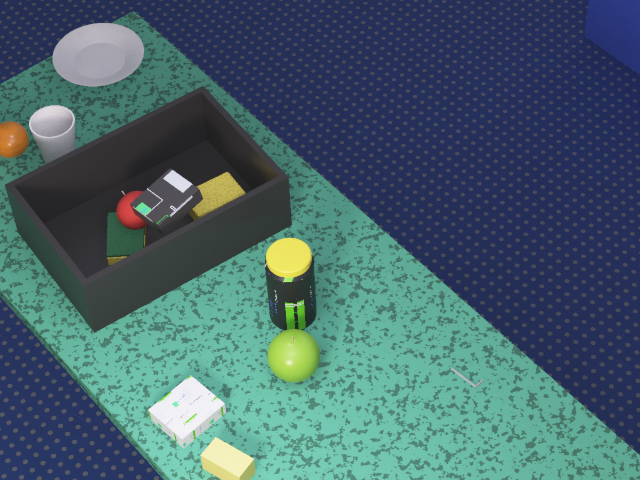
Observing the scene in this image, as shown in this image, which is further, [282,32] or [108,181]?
[282,32]

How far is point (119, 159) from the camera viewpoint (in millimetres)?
2711

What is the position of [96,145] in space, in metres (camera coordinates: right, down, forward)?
(-0.370, -0.156, 2.655)

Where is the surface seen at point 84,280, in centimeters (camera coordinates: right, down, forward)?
(-36.2, 6.2, 246.9)

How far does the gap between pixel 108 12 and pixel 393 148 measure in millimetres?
885

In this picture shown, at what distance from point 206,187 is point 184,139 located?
0.13 m

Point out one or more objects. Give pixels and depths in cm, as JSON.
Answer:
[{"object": "box", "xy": [187, 411], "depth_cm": 242.0}, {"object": "jar", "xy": [290, 284], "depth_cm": 244.4}]

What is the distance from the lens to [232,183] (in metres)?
2.69

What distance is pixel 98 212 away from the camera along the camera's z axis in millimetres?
2713

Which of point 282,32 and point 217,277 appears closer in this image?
point 217,277

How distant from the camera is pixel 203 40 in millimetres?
4098

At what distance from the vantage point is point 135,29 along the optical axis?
9.861 ft

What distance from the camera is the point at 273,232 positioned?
2.67m

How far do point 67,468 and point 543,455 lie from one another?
1253 millimetres

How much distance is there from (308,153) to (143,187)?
1128 mm

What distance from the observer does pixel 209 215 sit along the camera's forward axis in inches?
100.22

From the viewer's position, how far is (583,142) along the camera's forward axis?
382.8cm

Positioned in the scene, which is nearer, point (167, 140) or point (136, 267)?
point (136, 267)
